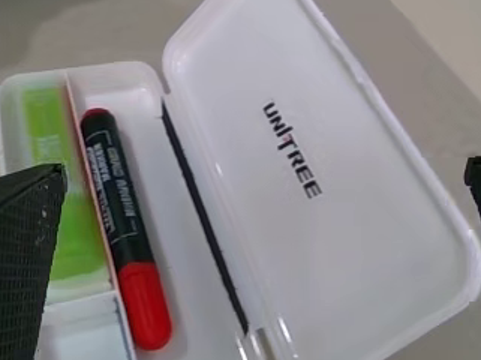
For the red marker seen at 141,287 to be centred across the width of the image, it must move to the right.
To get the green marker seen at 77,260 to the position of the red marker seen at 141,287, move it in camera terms 2.9 cm to the right, 0.7 cm down and 1.6 cm back.
